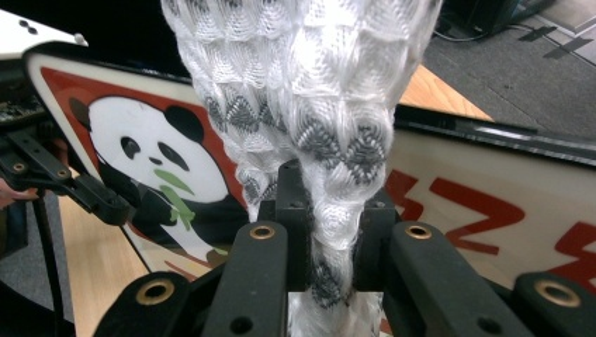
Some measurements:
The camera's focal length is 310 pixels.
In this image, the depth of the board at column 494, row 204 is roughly 9.6 cm.
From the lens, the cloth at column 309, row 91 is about 6.6 cm away.
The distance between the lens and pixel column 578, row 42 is 130.5 cm.
